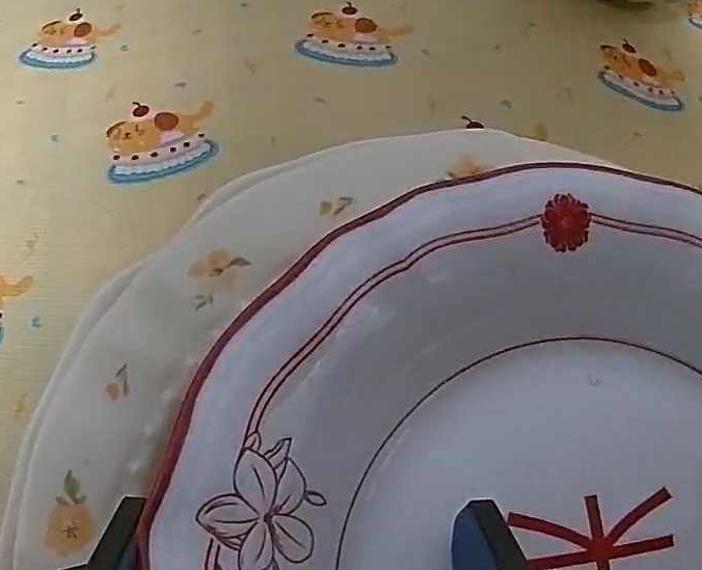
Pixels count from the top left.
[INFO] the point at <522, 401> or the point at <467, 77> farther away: The point at <467, 77>
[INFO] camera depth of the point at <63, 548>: 4 inches
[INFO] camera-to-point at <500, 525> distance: 4 inches
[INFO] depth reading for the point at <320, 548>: 4 inches
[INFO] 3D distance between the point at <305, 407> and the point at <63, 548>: 2 inches
